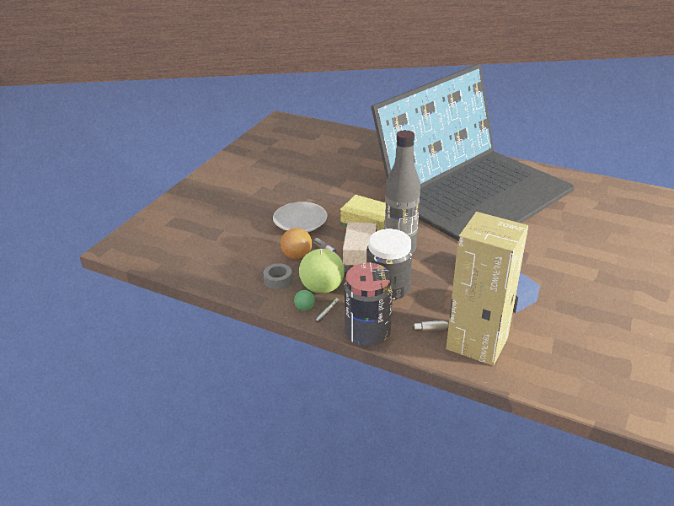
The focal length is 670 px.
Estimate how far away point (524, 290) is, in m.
1.084
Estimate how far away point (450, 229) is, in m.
1.268
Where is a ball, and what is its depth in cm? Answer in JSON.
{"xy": [296, 243], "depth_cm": 118.3}
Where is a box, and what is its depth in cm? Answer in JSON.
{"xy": [485, 286], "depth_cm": 92.3}
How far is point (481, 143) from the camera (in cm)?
149.3
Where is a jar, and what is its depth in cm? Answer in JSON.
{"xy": [393, 258], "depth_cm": 106.5}
